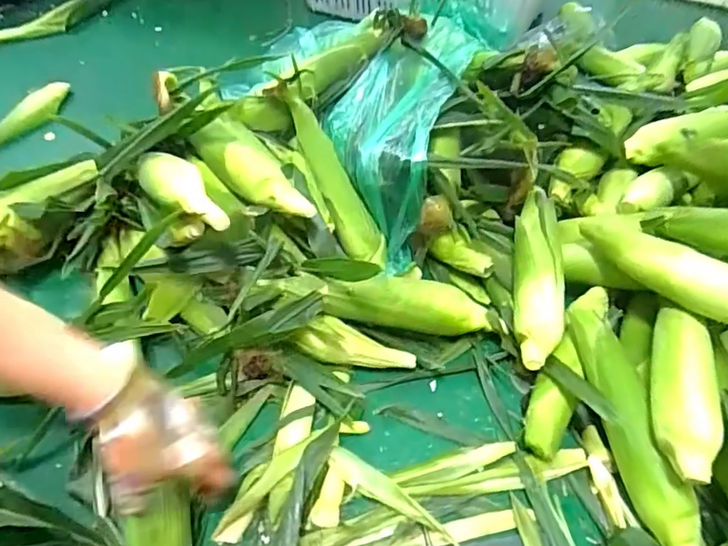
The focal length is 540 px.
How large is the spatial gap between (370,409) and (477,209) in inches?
12.58

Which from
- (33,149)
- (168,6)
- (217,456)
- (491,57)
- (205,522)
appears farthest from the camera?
(168,6)

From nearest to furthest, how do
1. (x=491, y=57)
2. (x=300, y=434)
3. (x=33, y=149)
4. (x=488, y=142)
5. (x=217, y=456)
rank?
(x=217, y=456) → (x=300, y=434) → (x=488, y=142) → (x=491, y=57) → (x=33, y=149)

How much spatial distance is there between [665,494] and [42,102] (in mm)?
1077

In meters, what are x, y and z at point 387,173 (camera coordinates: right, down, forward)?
(0.028, -0.121, 0.660)

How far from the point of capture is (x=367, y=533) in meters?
0.50

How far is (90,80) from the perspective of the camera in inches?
43.10

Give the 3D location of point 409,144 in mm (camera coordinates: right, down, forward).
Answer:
(56, -157, 664)

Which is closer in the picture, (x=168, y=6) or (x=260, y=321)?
(x=260, y=321)

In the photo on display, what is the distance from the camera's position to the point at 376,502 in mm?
515

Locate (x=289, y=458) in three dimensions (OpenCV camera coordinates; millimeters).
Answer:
(-73, 180, 528)

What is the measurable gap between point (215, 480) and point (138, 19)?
1.14 meters

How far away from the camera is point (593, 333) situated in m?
0.57

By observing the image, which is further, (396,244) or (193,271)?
(396,244)

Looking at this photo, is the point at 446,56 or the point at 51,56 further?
the point at 51,56

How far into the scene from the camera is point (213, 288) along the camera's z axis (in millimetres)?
642

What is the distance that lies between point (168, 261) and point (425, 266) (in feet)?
1.07

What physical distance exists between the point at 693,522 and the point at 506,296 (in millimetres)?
288

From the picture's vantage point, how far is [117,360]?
1.307ft

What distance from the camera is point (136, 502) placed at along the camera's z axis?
0.42 meters

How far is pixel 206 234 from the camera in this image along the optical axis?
604mm

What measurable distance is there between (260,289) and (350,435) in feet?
0.62

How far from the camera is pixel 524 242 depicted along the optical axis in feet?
2.15
